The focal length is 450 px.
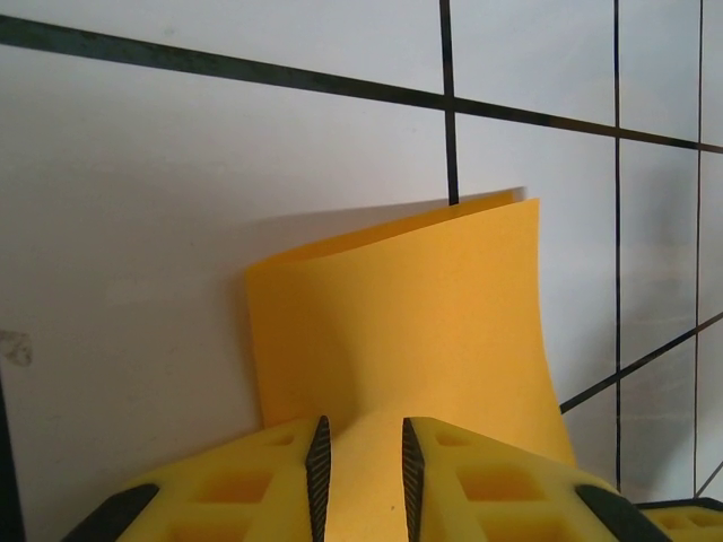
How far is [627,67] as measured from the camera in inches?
7.04

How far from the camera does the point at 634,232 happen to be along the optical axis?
190mm

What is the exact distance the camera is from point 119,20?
69 mm

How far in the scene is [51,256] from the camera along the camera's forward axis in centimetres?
6.5

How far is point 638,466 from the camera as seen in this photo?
0.204m

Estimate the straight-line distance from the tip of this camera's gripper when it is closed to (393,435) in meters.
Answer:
0.016

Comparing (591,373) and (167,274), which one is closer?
(167,274)

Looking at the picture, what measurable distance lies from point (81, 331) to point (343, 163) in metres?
0.059

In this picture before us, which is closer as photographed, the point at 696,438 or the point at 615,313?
the point at 615,313

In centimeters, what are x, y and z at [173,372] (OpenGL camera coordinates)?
(-3.2, -1.7, -7.7)

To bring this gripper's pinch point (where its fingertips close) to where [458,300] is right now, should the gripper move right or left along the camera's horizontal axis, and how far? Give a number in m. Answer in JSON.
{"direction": "right", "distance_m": 0.025}

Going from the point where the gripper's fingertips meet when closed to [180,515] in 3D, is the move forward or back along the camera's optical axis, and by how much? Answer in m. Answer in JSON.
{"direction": "back", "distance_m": 0.036}

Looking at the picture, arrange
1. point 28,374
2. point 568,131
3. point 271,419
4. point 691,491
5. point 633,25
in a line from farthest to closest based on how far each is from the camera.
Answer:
point 691,491 → point 633,25 → point 568,131 → point 271,419 → point 28,374

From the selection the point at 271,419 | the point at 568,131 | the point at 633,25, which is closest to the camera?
the point at 271,419

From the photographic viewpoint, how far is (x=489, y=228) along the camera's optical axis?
0.411ft

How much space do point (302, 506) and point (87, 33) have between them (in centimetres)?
7.7

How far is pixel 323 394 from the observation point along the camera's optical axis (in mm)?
94

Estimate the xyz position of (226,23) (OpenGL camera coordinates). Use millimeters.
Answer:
(-24, 45, -80)

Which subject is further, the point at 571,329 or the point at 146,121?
the point at 571,329

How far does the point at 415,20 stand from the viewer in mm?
107

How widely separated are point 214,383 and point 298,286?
2.4cm

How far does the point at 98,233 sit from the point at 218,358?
0.029 m

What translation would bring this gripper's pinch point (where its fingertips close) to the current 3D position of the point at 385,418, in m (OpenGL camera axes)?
(0.005, 0.000, -0.012)

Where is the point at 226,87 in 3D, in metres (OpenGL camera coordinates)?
(-0.024, 0.034, -0.080)

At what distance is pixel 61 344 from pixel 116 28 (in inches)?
1.96

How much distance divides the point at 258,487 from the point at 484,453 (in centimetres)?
3.7

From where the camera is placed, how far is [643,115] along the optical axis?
190 mm
